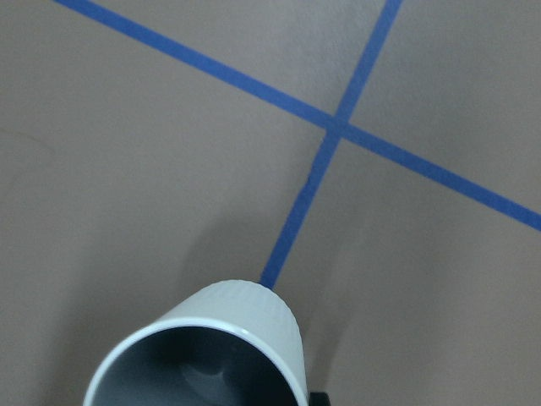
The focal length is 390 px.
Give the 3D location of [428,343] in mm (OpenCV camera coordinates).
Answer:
(98, 89, 244)

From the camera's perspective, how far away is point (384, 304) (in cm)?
24.4

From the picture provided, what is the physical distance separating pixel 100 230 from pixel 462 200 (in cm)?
22.9

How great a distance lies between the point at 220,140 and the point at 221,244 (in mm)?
65

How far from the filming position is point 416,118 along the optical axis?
0.833 ft

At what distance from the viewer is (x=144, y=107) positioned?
24.5 cm

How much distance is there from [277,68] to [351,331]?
17.3 cm

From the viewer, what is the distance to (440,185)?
25.1cm

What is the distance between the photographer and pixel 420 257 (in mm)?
248

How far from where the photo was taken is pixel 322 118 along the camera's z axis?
0.822 feet

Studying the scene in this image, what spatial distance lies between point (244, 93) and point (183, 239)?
0.100 m

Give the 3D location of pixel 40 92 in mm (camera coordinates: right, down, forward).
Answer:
(-143, -68, 243)

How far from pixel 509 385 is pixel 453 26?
23.4cm

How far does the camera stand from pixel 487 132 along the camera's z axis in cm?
25.5

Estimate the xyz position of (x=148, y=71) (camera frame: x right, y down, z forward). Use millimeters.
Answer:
(-78, -82, 247)

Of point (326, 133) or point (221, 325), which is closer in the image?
point (221, 325)

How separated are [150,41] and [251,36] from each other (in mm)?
64

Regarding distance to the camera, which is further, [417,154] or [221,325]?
[417,154]

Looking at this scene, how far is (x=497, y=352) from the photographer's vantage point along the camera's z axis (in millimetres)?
246

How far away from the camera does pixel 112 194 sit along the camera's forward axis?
0.789 feet
